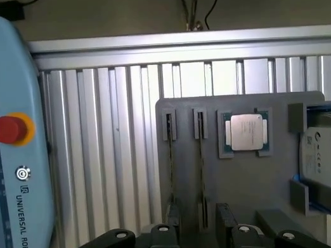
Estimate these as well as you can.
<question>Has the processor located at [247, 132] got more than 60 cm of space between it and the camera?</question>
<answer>Nope.</answer>
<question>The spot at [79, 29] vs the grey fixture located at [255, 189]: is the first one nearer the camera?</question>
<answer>Nope.</answer>
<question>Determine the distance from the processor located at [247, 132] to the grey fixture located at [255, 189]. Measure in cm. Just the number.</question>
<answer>7.4</answer>
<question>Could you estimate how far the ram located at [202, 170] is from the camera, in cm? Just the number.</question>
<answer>29.9</answer>
